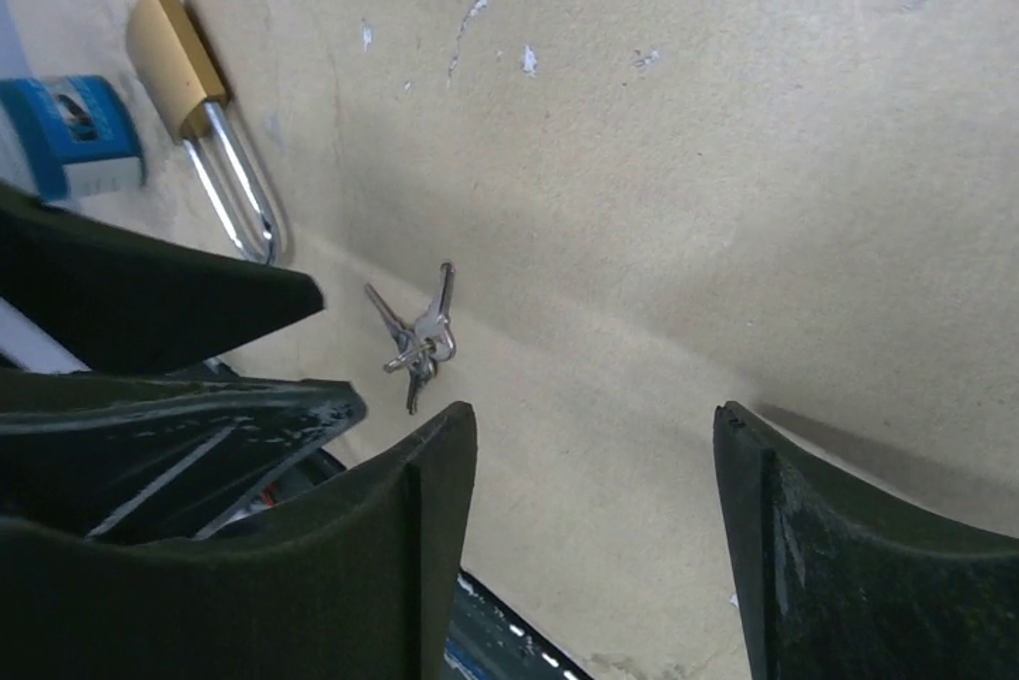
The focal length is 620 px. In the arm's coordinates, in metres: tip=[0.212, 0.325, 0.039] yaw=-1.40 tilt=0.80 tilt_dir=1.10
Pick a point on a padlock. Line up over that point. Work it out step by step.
Padlock: pixel (167, 50)
Going straight down, the gripper lands at: (663, 369)
Error right in the picture ≈ -0.235 m
Error up in the picture ≈ 0.082 m
Picture right, in the arm's axes = (cos(yaw), sin(yaw)) = (cos(-1.40), sin(-1.40)) = (0.170, -0.985)
Picture up, in the arm's axes = (-sin(yaw), cos(yaw)) = (0.985, 0.170)
Move = error right * picture right + error up * picture up = -0.235 * (0.170, -0.985) + 0.082 * (0.985, 0.170) = (0.041, 0.245) m
Target = tip + move = (0.212, 0.325) + (0.041, 0.245) = (0.253, 0.570) m
Distance to move = sqrt(0.041^2 + 0.245^2) = 0.248 m
Already lined up (within 0.02 m)? 0.248 >= 0.02, so no
